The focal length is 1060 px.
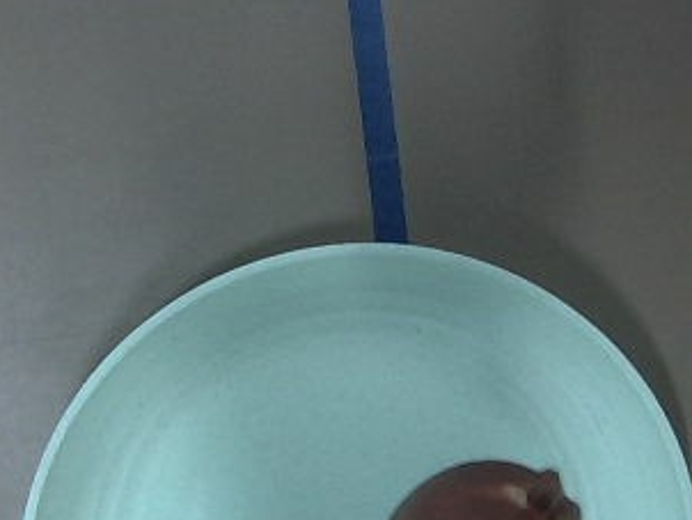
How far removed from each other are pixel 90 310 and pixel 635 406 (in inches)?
6.51

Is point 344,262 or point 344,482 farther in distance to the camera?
point 344,482

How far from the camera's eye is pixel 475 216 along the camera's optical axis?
323mm

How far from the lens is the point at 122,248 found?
0.321 metres

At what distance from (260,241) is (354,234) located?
28 mm

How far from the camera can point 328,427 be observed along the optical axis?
1.065 feet

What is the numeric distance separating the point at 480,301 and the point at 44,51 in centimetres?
14.6

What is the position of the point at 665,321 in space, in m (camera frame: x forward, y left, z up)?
(0.329, -0.100, -0.019)

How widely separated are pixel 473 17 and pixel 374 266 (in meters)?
0.081

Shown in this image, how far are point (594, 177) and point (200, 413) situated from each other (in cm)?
14.0

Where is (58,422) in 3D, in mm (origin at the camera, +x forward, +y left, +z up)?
(298, 80, -46)

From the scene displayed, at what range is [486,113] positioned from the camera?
32.1 centimetres

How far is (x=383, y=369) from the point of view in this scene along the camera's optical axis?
0.324 metres

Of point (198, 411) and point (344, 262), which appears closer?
point (344, 262)

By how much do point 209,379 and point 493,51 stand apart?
0.428ft

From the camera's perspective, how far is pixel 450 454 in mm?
327

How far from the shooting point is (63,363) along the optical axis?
323mm

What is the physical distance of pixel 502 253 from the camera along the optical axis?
32.5 cm

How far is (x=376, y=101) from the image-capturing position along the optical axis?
31.9 centimetres

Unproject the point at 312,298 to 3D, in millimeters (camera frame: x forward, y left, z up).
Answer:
(313, 10, -12)

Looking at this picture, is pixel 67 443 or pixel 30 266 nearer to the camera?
pixel 67 443
